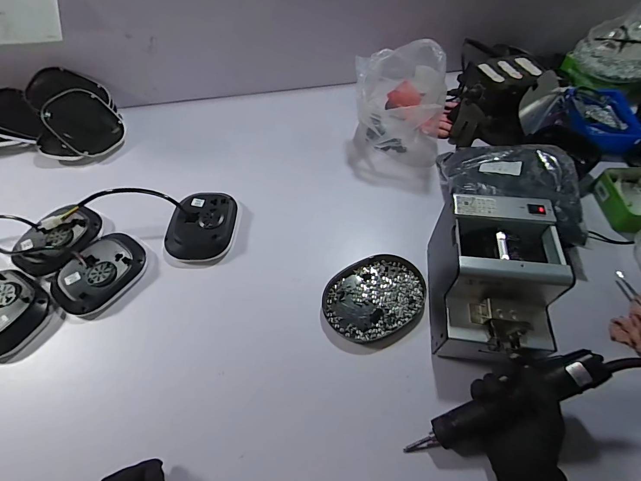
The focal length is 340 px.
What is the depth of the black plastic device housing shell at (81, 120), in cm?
71.8
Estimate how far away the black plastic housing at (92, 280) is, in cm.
55.6
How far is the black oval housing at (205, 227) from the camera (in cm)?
59.3
